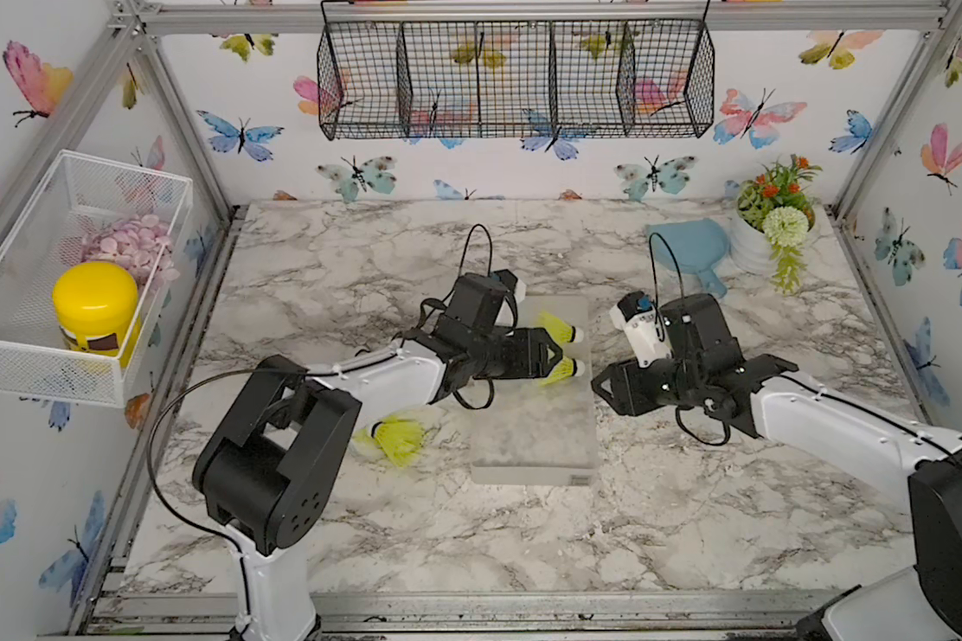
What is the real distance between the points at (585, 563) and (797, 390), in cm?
39.1
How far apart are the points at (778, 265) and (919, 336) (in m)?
0.274
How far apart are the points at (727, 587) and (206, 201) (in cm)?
105.8
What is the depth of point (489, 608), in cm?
81.9
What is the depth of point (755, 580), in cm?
82.5
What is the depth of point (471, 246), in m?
1.183
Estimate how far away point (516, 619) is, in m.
0.817
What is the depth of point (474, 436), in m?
0.940
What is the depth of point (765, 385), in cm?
63.3
